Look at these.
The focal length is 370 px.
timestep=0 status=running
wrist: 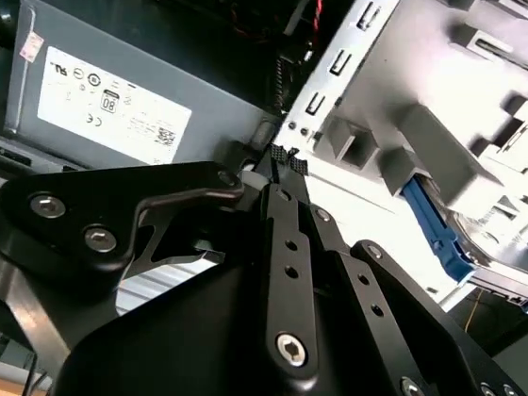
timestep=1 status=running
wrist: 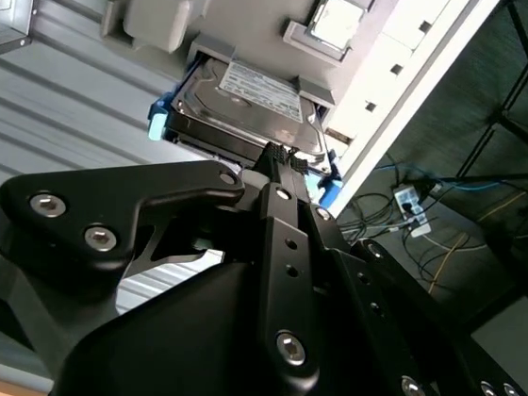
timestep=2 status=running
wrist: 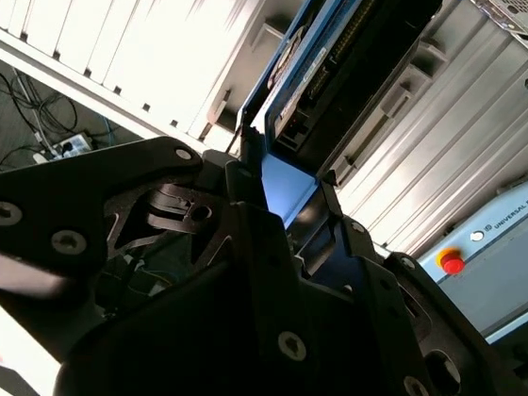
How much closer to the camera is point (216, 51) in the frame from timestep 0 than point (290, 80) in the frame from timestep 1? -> 9.5cm.
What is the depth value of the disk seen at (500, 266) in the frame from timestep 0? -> 26.6cm.
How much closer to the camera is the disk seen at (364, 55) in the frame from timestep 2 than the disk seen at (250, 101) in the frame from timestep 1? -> 12.0cm.
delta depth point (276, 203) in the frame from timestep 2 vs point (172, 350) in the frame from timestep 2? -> 7.9cm.
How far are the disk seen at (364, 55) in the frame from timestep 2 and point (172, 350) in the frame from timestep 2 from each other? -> 10.9cm.
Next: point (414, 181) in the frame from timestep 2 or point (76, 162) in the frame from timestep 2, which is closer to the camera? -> Point (76, 162) in the frame from timestep 2.
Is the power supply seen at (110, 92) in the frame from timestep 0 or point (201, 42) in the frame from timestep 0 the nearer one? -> The power supply seen at (110, 92) in the frame from timestep 0.
